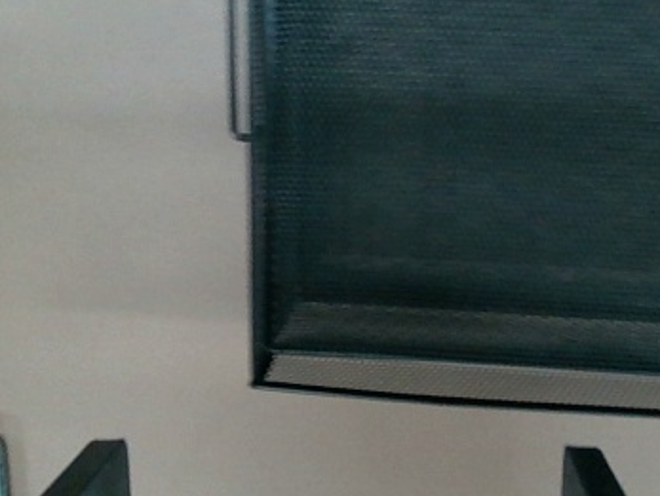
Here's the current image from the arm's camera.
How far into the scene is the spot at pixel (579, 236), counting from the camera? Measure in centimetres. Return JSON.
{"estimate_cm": 44.1}
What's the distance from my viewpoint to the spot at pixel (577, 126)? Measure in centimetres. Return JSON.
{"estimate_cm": 42.0}
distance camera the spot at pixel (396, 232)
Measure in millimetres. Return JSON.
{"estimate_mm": 457}
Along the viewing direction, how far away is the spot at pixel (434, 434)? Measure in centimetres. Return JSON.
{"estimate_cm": 50.1}
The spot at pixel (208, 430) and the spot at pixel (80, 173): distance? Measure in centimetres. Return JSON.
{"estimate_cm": 19.3}
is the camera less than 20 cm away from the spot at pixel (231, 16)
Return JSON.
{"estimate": false}
